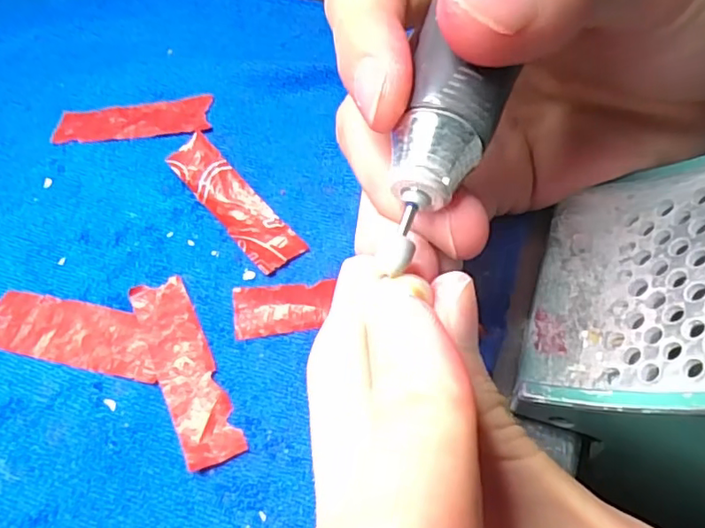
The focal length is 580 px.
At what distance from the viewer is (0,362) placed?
16.7cm

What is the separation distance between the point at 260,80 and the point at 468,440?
0.176m

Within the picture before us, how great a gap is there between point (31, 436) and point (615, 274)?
16.7 cm

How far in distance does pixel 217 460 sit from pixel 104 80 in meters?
0.160

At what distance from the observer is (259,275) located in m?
0.176

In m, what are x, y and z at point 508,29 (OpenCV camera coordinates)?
(0.026, -0.039, 0.097)

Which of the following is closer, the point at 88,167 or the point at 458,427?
the point at 458,427

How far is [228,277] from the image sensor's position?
17.8cm

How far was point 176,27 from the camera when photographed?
9.57 inches

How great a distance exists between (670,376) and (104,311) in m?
0.154

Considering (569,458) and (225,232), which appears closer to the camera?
(569,458)

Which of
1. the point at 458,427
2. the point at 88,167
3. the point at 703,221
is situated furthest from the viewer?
the point at 88,167

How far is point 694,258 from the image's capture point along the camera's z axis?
0.145 m

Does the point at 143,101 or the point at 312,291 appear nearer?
the point at 312,291

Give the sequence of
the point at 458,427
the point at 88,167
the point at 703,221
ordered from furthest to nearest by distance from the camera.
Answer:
the point at 88,167
the point at 703,221
the point at 458,427

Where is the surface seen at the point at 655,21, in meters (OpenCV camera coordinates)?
(0.066, -0.053, 0.125)

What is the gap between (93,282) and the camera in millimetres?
181

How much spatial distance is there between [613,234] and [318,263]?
0.291 feet

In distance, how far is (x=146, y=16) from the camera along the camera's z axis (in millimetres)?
248

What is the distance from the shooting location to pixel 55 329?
0.172 m

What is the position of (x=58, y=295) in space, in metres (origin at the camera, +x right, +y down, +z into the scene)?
(-0.091, 0.010, 0.178)

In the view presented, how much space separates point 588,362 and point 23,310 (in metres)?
0.165

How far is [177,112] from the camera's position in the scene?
0.214 meters
